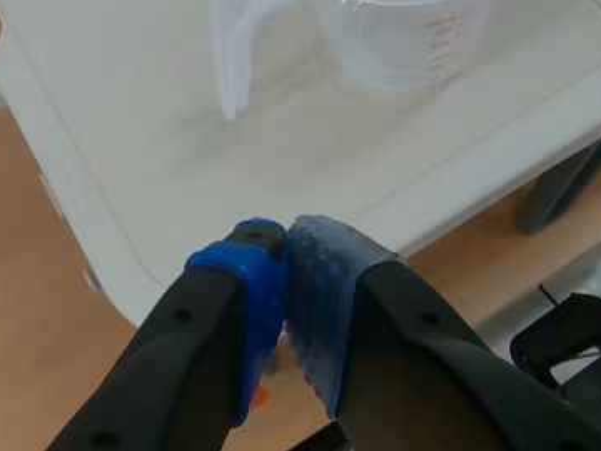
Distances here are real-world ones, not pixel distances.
Pixel (17,192) and pixel (64,214): distance? Roughly is fine. Answer in a sentence. Going straight from pixel (17,192) to pixel (64,214) covers 300 mm.
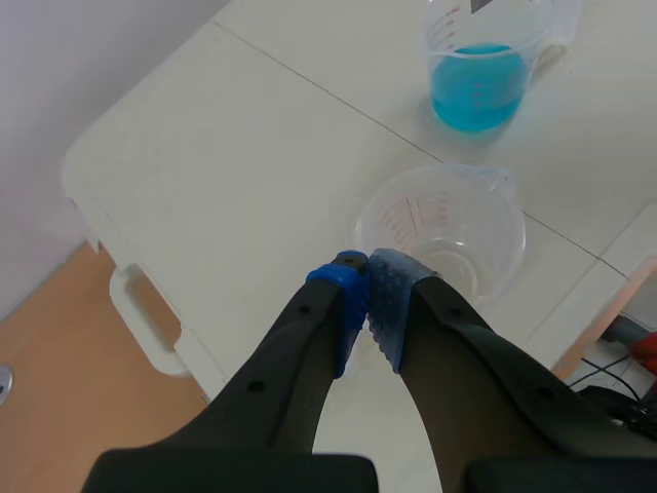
Pixel (360,472) and pixel (281,175): distance? Roughly is fine. Answer in a sentence. Going straight from pixel (360,472) to pixel (281,175) covers 357 mm.
